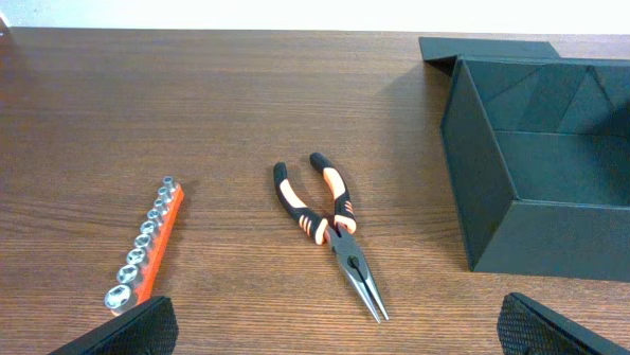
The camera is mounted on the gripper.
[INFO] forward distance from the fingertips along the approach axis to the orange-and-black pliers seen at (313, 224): 15.5 centimetres
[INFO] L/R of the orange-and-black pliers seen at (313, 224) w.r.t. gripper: Left
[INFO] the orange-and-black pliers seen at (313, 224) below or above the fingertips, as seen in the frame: Above
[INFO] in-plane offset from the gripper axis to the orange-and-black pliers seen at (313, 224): 1.9 centimetres to the left / 6.7 centimetres down
